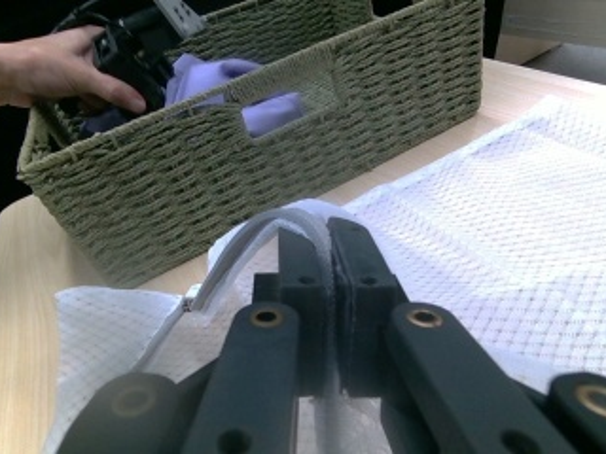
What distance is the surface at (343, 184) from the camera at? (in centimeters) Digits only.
36.9

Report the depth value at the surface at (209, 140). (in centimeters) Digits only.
29.9

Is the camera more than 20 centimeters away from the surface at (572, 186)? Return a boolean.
True

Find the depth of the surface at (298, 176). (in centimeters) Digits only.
34.5

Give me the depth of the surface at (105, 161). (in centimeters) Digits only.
27.1

